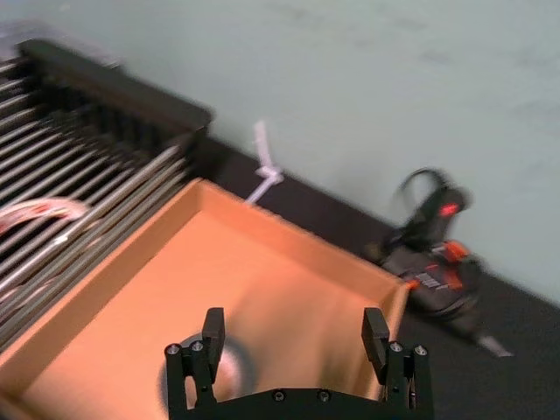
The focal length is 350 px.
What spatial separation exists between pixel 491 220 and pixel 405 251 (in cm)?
10.3

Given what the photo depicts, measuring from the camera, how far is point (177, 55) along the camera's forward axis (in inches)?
15.01

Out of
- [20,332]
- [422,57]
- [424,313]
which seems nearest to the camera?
[20,332]

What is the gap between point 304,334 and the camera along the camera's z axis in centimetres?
27.0

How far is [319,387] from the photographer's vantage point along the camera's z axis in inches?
9.70

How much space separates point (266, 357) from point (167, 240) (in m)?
0.131

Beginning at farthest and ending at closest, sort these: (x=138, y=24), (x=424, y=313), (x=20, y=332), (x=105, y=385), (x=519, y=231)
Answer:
1. (x=138, y=24)
2. (x=519, y=231)
3. (x=424, y=313)
4. (x=105, y=385)
5. (x=20, y=332)

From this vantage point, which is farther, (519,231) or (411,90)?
(519,231)

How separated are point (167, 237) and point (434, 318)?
0.772ft

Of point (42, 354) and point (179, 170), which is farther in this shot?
point (179, 170)

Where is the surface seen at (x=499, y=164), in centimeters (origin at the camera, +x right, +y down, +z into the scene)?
(18.2, -4.2, 28.7)

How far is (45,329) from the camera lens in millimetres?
208

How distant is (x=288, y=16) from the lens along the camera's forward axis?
0.294 meters

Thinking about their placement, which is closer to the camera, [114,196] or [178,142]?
[114,196]

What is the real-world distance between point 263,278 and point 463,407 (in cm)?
17.9

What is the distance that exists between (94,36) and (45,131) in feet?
0.503

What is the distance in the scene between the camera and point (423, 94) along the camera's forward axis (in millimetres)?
281

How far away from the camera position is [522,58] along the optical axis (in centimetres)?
23.6

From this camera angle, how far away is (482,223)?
1.074 ft

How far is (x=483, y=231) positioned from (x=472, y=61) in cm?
16.2

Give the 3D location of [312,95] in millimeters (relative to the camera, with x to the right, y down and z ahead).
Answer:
(29, -114, 328)

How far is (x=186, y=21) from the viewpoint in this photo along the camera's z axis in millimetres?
348

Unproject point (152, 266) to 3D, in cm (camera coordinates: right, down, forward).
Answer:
(-10.8, 4.3, 28.7)
